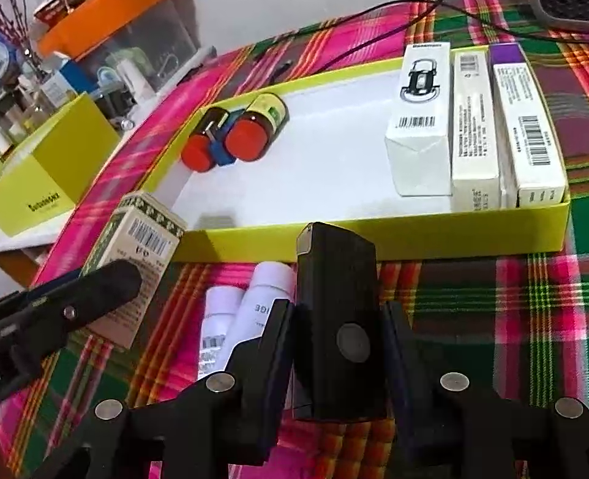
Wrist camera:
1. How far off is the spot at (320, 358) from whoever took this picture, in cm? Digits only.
10.6
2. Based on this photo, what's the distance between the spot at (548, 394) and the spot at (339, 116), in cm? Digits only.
23.8
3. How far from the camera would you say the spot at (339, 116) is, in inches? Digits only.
11.0
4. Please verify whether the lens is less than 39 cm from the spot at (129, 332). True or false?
true
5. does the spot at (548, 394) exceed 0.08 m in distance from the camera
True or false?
true
